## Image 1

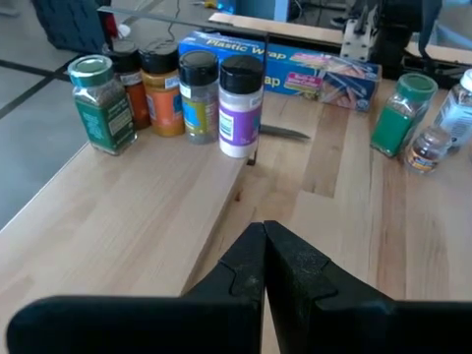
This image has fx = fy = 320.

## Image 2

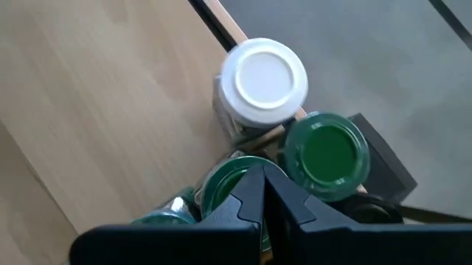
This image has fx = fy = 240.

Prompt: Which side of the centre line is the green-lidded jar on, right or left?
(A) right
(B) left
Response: A

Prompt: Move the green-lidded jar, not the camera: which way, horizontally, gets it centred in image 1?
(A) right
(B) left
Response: A

